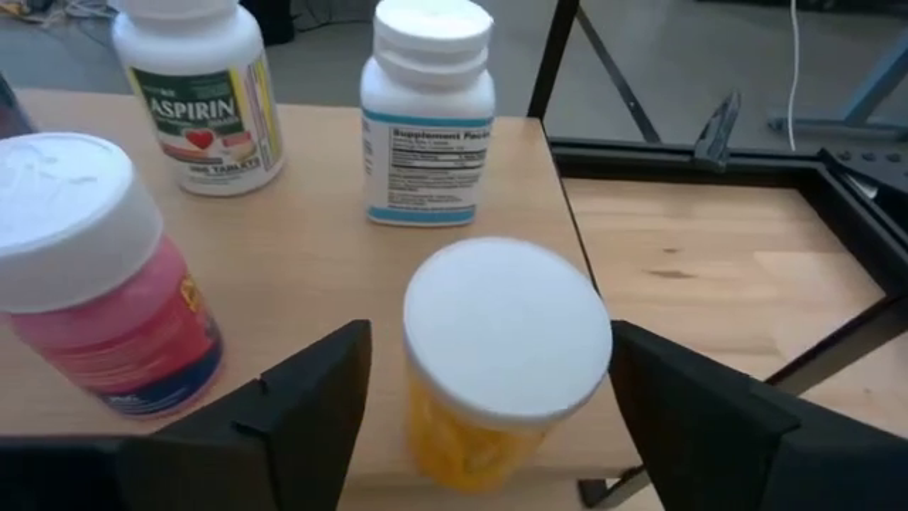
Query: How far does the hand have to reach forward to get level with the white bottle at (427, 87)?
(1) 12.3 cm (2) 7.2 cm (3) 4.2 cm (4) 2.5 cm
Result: (2) 7.2 cm
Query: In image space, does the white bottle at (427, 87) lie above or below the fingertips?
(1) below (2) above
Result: (2) above
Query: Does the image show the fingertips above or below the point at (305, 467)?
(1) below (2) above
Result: (2) above
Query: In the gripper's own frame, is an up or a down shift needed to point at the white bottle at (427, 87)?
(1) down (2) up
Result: (2) up
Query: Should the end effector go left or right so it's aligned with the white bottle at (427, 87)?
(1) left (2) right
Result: (1) left
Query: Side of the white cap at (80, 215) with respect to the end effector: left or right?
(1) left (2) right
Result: (1) left
